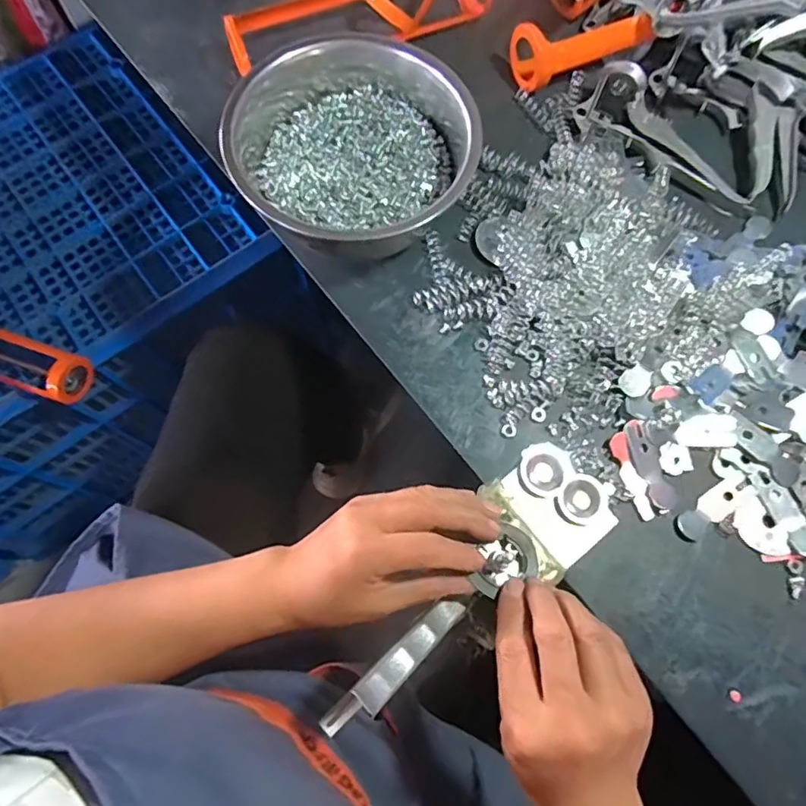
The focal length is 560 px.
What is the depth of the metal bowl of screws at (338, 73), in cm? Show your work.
Edges: (217, 142), (482, 142)
Real span ≈ 20.8 cm
Span in pixels = 482 - 217 = 265 px
Distance = focal length × real span / span in pixels = 560 × 20.8 / 265 = 44.0 cm
